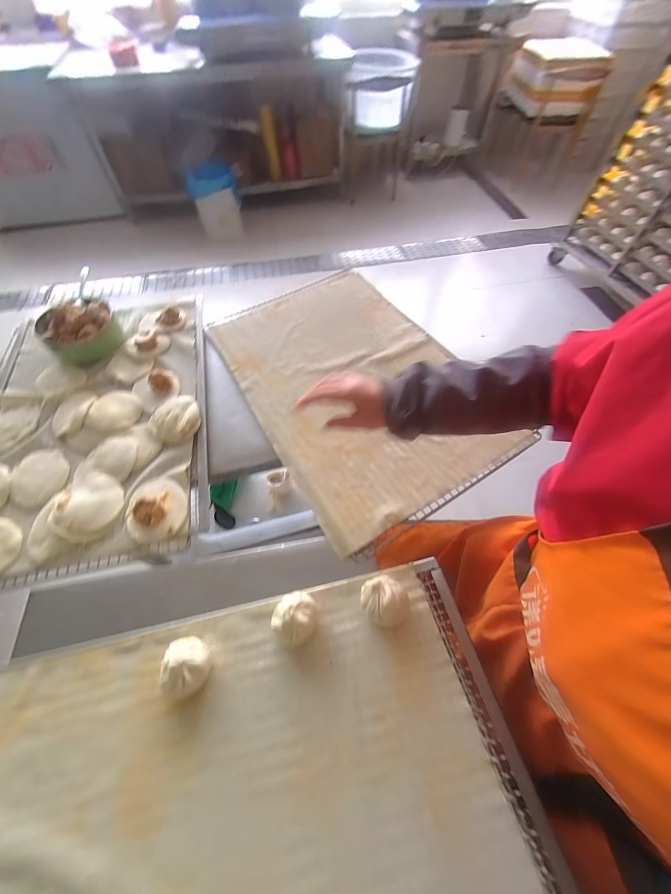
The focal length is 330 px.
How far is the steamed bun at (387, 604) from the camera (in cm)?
39.6
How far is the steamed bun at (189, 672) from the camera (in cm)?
37.2
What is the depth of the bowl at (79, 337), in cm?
66.6
